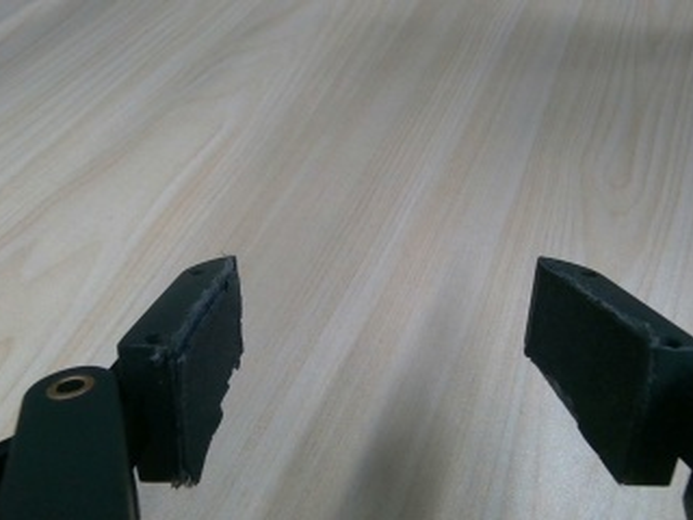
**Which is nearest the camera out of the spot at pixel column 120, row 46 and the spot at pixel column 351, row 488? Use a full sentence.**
Between the spot at pixel column 120, row 46 and the spot at pixel column 351, row 488, the one closer to the camera is the spot at pixel column 351, row 488.

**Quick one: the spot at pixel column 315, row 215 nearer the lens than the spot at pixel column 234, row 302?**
Nope.

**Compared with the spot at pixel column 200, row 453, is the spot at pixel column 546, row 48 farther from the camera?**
Yep.

